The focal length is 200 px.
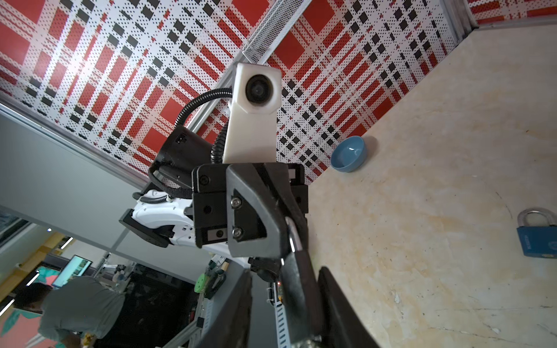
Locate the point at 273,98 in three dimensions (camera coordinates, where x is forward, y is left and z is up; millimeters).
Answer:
(150, 6, 52)

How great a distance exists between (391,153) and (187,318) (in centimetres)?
280.9

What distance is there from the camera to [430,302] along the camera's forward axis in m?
0.30

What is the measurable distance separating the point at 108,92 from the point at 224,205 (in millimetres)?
647

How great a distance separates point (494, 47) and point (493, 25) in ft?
0.36

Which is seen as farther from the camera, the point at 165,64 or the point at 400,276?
the point at 165,64

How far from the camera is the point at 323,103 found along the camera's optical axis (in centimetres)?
64.9

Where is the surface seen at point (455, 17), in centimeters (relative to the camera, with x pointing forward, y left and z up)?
(56.1, -50.0, 41.4)

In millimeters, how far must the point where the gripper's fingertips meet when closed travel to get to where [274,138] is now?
113

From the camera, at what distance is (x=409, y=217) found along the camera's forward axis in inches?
15.66

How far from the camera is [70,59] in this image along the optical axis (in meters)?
0.51

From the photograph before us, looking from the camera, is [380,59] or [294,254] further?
[380,59]

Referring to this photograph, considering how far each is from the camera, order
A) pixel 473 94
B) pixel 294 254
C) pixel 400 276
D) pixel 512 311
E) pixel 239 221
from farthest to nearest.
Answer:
pixel 473 94, pixel 400 276, pixel 512 311, pixel 239 221, pixel 294 254

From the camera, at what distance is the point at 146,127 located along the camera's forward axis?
616 mm

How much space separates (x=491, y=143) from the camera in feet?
1.18

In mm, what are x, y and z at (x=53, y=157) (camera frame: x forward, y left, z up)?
(618, 728, 38)

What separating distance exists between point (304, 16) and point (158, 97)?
470mm

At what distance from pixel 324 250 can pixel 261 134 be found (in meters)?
0.43

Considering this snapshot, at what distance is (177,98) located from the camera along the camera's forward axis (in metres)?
0.59

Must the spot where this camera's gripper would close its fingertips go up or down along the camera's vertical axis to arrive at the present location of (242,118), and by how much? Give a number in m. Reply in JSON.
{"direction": "up", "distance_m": 0.090}

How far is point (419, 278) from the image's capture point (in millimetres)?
331

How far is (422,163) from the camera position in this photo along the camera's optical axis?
43.9cm

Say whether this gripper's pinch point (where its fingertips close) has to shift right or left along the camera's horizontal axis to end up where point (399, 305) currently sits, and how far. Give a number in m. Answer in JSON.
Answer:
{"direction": "right", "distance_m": 0.200}

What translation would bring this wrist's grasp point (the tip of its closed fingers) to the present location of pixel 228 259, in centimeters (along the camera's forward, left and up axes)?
(75.0, 23.2, -31.4)

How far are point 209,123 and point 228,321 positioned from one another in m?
0.64

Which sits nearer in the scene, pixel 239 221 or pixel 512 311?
pixel 239 221

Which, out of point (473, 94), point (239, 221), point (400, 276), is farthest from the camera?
point (473, 94)
